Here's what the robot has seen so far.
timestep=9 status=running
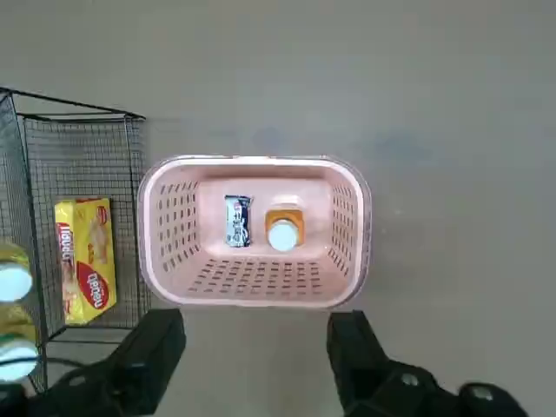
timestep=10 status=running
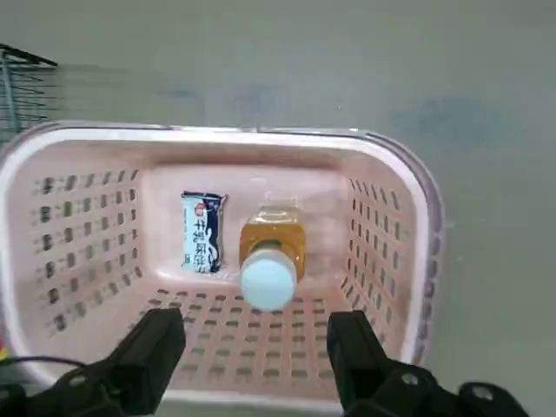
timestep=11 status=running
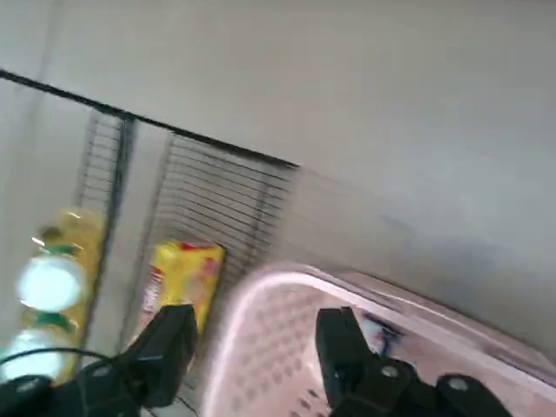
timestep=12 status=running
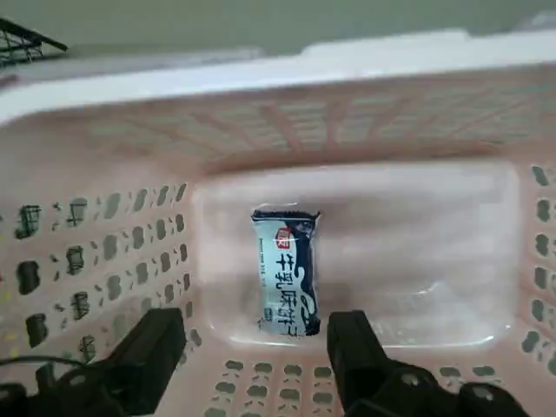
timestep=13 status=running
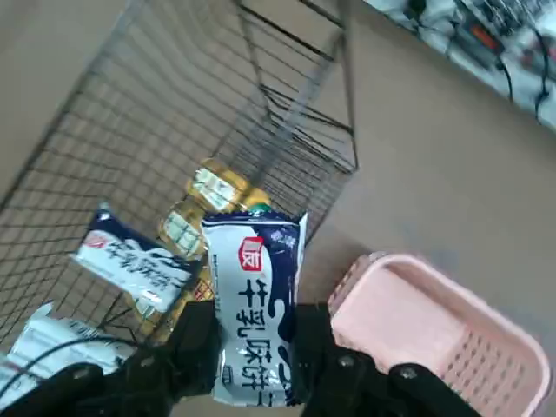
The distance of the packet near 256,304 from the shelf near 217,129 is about 21 inches.
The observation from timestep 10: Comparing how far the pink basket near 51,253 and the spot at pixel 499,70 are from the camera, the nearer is the pink basket near 51,253.
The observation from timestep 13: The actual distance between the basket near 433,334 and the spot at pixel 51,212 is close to 29 inches.
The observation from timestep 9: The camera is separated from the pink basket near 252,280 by 21 inches.
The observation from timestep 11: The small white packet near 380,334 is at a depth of 14 inches.
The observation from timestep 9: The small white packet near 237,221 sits 23 inches from the camera.
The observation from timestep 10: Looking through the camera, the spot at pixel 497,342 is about 16 inches away.
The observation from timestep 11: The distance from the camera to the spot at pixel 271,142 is 18 inches.
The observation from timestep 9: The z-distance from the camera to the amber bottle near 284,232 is 17 inches.
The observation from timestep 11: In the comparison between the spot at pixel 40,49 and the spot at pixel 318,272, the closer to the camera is the spot at pixel 318,272.
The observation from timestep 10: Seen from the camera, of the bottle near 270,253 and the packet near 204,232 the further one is the packet.
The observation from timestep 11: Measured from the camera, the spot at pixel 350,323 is 5 inches away.
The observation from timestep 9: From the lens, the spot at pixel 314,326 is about 24 inches away.
